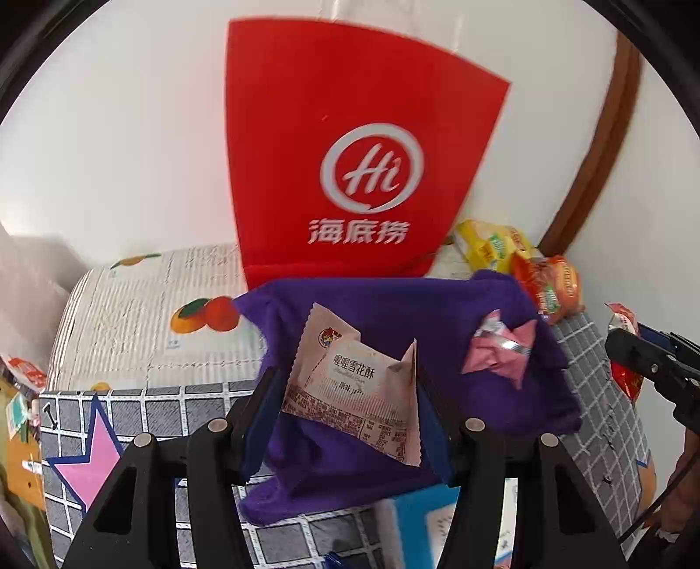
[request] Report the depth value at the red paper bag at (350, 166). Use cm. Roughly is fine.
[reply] Roughly 19 centimeters
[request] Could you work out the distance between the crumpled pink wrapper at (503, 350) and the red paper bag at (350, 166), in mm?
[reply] Roughly 226 millimeters
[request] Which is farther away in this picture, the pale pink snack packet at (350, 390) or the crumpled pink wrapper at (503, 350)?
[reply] The crumpled pink wrapper
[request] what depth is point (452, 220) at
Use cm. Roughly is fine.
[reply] Roughly 26 centimeters
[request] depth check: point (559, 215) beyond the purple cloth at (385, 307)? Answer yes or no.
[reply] Yes
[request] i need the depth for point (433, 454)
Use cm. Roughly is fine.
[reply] Roughly 8 centimeters
